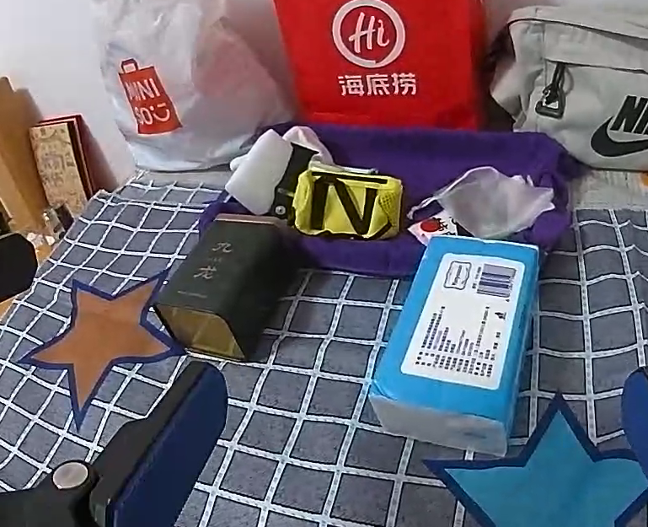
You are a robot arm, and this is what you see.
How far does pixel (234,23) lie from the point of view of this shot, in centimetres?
71.5 cm.

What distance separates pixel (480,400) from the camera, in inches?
11.8 in.

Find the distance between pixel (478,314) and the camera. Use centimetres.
34.6 cm.

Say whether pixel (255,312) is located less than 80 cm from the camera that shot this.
Yes.

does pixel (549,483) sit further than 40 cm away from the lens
No.

